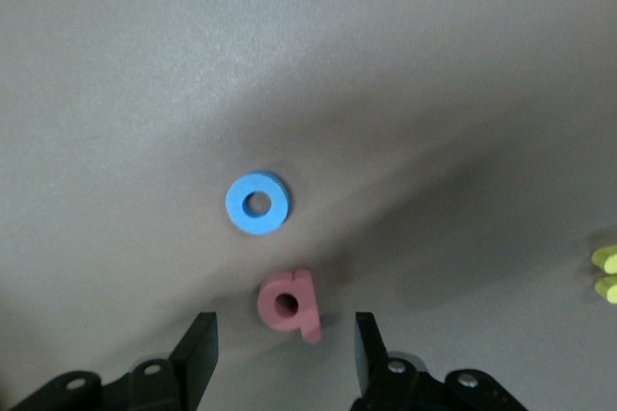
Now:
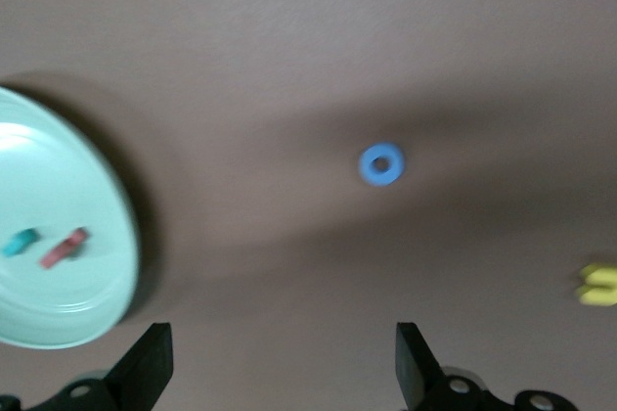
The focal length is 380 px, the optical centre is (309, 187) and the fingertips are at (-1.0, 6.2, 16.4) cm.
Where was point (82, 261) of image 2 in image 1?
out of view
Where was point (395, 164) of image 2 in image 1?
[273, 201]
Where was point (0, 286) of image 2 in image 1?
out of view
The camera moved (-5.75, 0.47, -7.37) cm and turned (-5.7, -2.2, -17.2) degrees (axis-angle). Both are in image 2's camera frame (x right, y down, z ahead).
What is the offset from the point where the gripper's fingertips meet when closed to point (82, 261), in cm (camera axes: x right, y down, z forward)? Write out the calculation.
Same point in image 1: out of view, so can't triangulate
Estimated depth ≈ 27.8 cm
Right of the camera = (x - centre x) × depth / focal length = (82 - 309) × 27.8 / 380 = -16.6 cm
Down from the camera = (y - centre y) × depth / focal length = (261 - 187) × 27.8 / 380 = 5.4 cm
From the fingertips = (right, down, depth) - fingertips = (-16.6, 5.4, 27.8) - (-1.0, 6.2, 16.4) = (-15.6, -0.8, 11.4) cm
If I closed now, would that point be between the fingertips? no
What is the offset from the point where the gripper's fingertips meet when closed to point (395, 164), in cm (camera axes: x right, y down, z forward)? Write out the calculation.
Same point in image 1: (273, 201)
Lens distortion: small
With the camera's turn undone = (273, 201) rotated by (5.7, 2.2, 17.2) degrees = (291, 155)
Shift in x = 291 - 395 = -104 px
Pixels from centre = 291 - 309 = -18 px
Depth = (focal length × move right - pixels from centre × move ahead) / shift = (380 × (-5.75) - (-18) × (-7.37)) / (-104) = (-2185 - 132.66) / (-104) = -2317.66 / (-104) = 22.3 cm
Right of the camera = (x - centre x) × depth / focal length = (395 - 309) × 22.3 / 380 = 5.0 cm
Down from the camera = (y - centre y) × depth / focal length = (164 - 187) × 22.3 / 380 = -1.3 cm
From the fingertips = (right, down, depth) - fingertips = (5.0, -1.3, 22.3) - (-1.0, 6.2, 16.4) = (6.0, -7.5, 5.9) cm
If I closed now, would that point be between the fingertips? no
